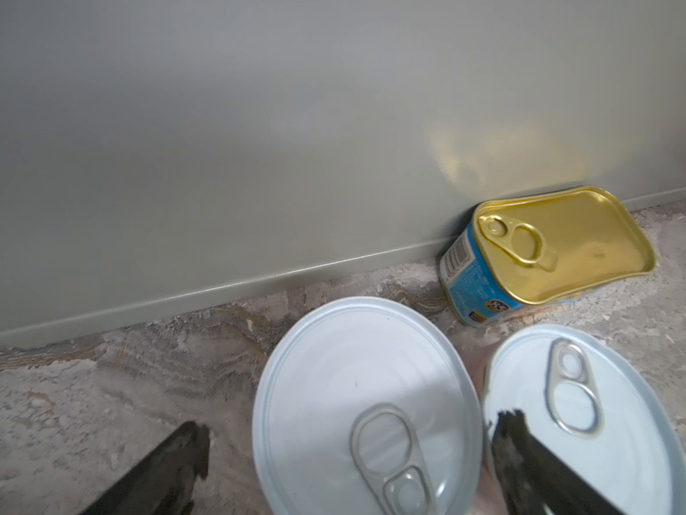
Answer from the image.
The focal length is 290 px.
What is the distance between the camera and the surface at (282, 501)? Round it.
It's about 3 inches away.
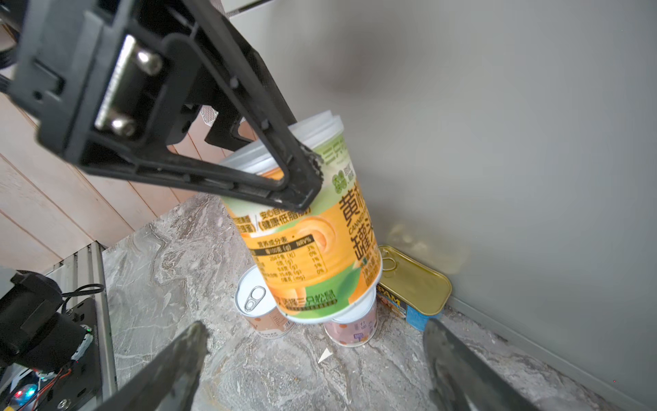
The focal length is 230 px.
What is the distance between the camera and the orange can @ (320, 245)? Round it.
It's about 4 inches away.
